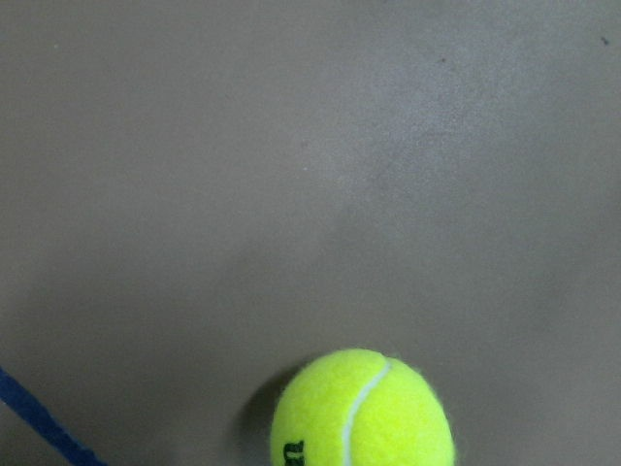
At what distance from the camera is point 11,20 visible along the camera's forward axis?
0.604 ft

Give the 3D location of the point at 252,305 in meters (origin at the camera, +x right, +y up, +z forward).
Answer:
(-0.025, -0.032, 0.194)

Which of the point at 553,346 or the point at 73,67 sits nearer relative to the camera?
the point at 73,67

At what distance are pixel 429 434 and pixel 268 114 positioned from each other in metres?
0.14

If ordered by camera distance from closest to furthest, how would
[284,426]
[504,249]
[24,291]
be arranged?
[284,426] → [24,291] → [504,249]

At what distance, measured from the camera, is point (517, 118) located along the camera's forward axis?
0.690 ft

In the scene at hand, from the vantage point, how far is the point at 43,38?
0.19 metres

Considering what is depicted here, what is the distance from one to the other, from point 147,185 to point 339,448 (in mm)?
127

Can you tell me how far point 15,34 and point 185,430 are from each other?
180 millimetres

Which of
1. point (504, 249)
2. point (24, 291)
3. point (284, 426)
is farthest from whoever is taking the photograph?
point (504, 249)

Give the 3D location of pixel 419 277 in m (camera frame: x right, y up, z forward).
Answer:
(0.049, -0.021, 0.203)

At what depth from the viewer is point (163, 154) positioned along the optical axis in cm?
19.1

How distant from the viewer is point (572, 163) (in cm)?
21.4

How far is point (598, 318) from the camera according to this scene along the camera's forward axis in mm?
214

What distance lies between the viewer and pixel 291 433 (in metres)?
0.15

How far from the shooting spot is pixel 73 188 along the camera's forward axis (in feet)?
0.61

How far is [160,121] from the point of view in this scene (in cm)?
19.1

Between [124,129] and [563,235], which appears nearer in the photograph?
[124,129]

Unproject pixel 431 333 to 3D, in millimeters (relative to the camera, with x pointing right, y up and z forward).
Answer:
(54, -46, 203)

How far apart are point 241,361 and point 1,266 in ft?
0.34

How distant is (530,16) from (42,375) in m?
0.27

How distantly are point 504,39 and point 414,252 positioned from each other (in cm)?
10.9

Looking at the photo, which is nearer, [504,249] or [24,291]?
[24,291]
